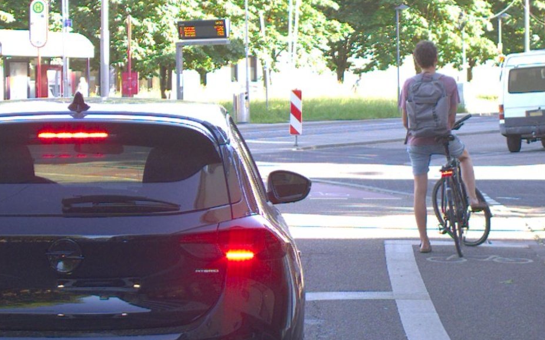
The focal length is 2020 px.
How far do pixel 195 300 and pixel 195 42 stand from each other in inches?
2746

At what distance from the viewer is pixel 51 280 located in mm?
6966

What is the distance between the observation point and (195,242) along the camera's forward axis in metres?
6.98

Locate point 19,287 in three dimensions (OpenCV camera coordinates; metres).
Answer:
(-0.87, 0.41, 6.95)

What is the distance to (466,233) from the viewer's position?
18905mm

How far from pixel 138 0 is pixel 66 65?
1250 cm

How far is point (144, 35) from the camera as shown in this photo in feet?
249

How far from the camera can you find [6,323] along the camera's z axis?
22.9 feet

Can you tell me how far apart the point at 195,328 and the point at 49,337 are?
50 cm

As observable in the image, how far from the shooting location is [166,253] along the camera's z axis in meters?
6.98

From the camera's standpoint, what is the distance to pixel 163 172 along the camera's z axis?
286 inches

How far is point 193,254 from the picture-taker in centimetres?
696

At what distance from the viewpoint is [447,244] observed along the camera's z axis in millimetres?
18083

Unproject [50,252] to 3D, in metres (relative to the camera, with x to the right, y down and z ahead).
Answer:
(-0.76, 0.28, 6.92)

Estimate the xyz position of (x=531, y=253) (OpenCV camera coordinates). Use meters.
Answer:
(2.30, 0.74, 18.14)

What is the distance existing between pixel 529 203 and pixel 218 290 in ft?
61.4
